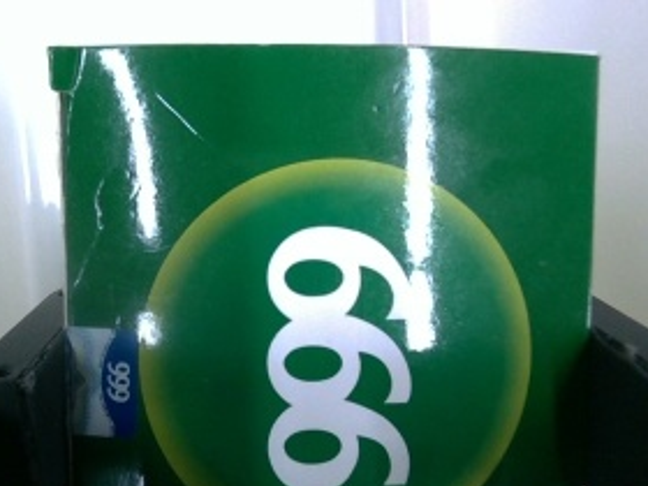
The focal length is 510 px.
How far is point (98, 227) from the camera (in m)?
0.07
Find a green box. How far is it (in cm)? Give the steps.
Position in the image: (329, 195)
Edge pixels: (68, 300), (586, 300)
Apparent size = 586 − 68 = 518 px
Real size ≈ 7.7 cm
Distance = focal length × real size / apparent size = 510 × 7.7 / 518 = 7.6 cm
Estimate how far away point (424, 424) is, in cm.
7.5
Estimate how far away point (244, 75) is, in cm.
7.0
